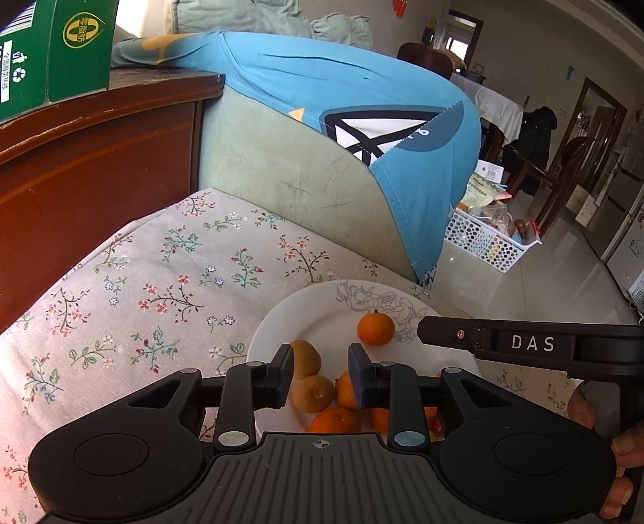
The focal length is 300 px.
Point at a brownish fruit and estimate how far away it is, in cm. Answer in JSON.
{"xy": [313, 394], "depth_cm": 18.6}
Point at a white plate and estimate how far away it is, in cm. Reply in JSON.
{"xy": [282, 321], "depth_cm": 24.1}
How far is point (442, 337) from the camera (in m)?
0.174
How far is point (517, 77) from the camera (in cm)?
285.0
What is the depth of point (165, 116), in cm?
25.9
